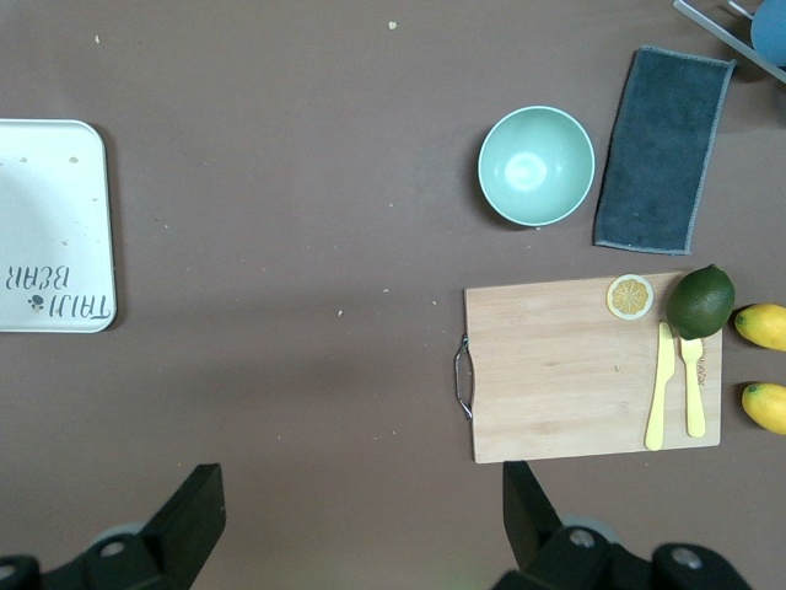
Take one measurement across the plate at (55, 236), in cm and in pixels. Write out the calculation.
True size ≈ 26.5 cm
Edge pixels: (58, 121), (58, 331)
Size in pixels = 331 - 121 = 210 px
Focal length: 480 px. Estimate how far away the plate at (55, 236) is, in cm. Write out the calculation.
Distance from the camera = focal length × true size / size in pixels = 480 × 26.5 / 210 = 60.6 cm
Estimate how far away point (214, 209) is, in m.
0.597
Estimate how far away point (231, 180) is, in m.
0.592
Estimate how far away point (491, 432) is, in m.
0.627
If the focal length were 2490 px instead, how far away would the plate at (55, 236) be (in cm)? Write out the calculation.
Distance from the camera = focal length × true size / size in pixels = 2490 × 26.5 / 210 = 314.2 cm
